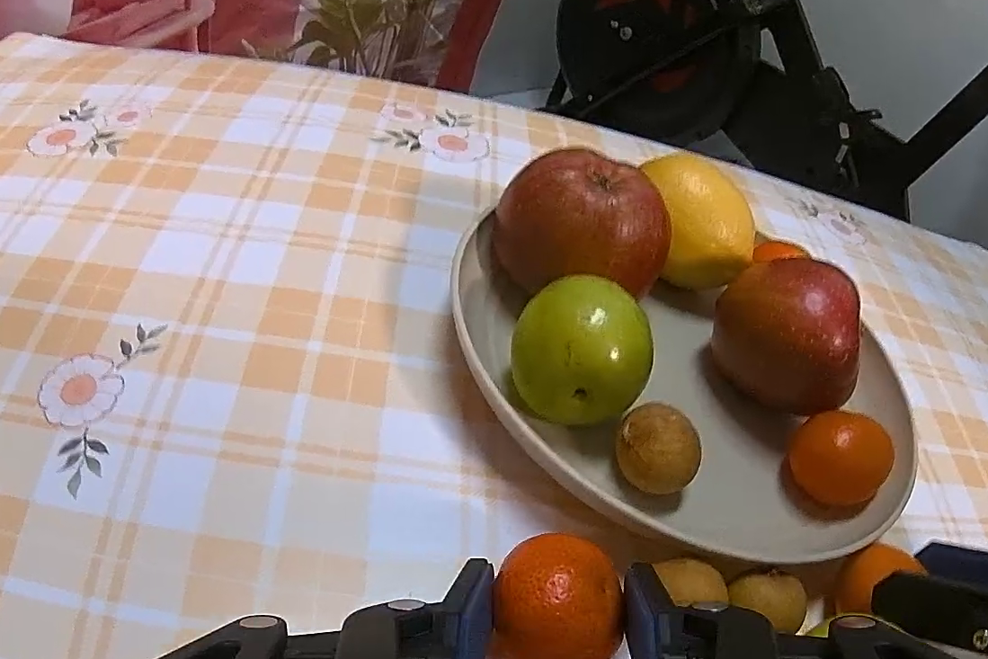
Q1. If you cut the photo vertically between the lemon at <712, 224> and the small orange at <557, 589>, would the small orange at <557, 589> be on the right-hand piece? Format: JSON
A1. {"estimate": "no"}

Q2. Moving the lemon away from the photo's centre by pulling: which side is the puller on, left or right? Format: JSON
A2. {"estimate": "right"}

